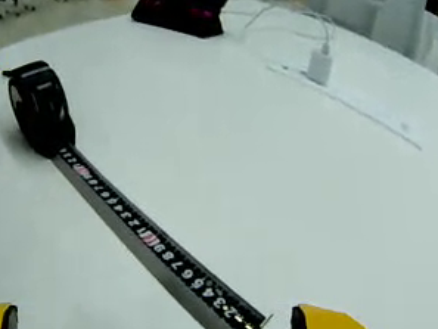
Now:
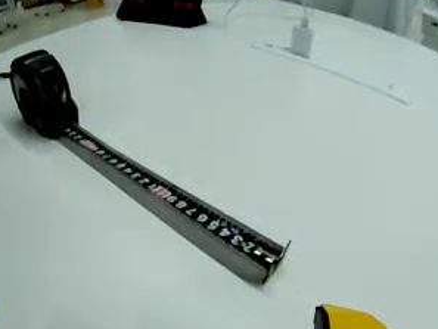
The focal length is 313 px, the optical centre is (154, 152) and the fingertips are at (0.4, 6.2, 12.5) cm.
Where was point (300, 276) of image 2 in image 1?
out of view
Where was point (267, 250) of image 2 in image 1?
[248, 319]
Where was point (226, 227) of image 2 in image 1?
[210, 287]
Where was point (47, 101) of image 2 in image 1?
[44, 116]
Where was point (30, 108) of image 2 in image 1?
[25, 123]
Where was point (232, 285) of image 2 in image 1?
out of view
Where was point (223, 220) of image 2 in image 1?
[208, 279]
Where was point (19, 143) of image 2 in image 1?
[14, 157]
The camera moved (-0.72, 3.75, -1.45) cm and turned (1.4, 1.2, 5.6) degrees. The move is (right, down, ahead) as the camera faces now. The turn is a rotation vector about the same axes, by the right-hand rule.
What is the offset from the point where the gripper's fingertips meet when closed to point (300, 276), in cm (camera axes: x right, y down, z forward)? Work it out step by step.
Same point in image 1: out of view, so can't triangulate
Depth ≈ 17.0 cm
Right of the camera ≈ 9.1 cm
Down from the camera ≈ 7.8 cm
From the fingertips = (right, down, depth) - fingertips = (9.1, 7.8, 17.0) - (0.4, 6.2, 12.5) = (8.7, 1.6, 4.5) cm
Would closing now pinch that exact spot? no
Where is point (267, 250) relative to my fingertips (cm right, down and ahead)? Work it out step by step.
Same point in image 1: (248, 319)
Lens distortion: too large to triangulate
Depth ≈ 17.9 cm
Right of the camera ≈ 7.0 cm
Down from the camera ≈ 6.1 cm
From the fingertips = (right, down, depth) - fingertips = (7.0, 6.1, 17.9) - (0.4, 6.2, 12.5) = (6.6, -0.1, 5.4) cm
Would closing now pinch that exact spot? no
